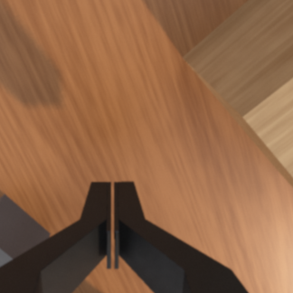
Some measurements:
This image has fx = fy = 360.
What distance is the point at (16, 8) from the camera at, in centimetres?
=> 11.5 centimetres or so.
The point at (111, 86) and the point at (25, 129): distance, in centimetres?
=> Close to 3.7 centimetres.
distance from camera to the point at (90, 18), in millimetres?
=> Somewhere near 118 millimetres.
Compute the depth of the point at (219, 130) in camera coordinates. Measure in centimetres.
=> It's about 13.8 centimetres away.
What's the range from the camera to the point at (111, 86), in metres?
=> Estimated at 0.128 metres.
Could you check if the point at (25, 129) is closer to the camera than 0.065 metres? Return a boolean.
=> False
